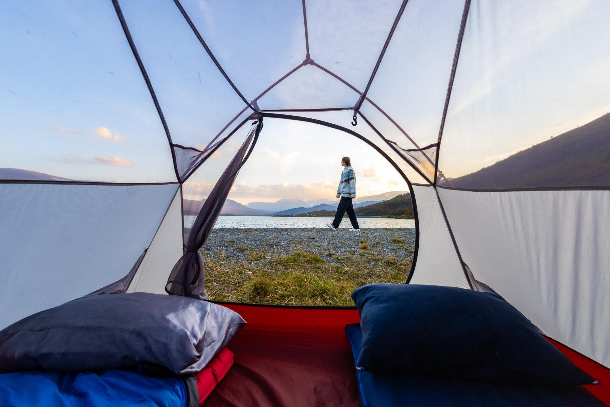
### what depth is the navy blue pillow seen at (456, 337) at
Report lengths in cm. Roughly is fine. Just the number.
54

